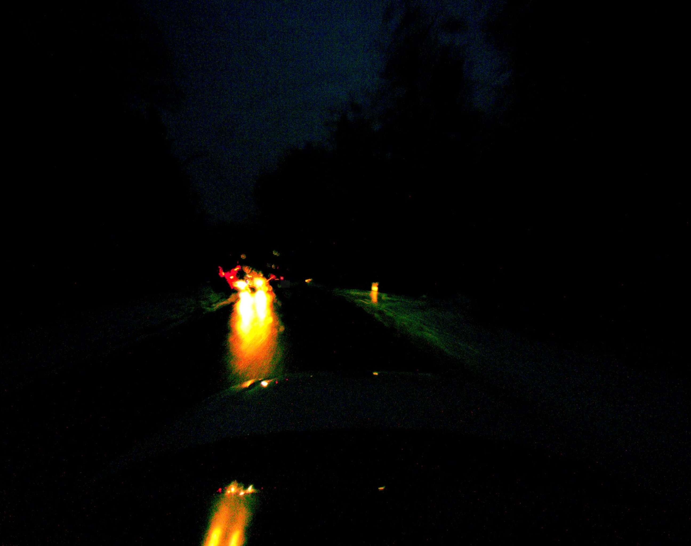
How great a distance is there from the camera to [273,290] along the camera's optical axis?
2851 cm

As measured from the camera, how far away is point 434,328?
7.41 metres

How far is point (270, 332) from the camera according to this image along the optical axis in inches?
280

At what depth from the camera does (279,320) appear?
888 cm

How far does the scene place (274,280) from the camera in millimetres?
28568

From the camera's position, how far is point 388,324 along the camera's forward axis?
7080mm

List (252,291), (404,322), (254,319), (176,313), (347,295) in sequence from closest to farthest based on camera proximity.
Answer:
(404,322), (254,319), (176,313), (347,295), (252,291)

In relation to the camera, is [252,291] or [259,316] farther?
[252,291]

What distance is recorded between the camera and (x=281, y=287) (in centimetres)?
2882

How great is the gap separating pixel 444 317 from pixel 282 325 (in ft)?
20.9

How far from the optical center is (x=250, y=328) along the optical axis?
776 centimetres

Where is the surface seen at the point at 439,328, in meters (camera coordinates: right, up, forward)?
(2.71, -1.70, 7.90)

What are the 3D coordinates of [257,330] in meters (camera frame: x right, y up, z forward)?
(-2.65, -1.66, 7.41)

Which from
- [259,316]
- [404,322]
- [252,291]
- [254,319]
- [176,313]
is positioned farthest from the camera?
[252,291]

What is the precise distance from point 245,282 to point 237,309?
14.6 meters

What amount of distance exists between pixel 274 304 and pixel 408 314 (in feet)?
24.5

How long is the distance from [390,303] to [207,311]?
332 inches

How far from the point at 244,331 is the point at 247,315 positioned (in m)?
3.30

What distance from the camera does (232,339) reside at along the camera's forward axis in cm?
659

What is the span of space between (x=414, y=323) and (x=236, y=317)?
6.71 metres

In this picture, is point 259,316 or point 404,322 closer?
point 404,322

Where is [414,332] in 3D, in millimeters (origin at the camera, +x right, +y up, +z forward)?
(1594, -1512, 6452)

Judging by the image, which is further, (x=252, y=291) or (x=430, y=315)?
(x=252, y=291)
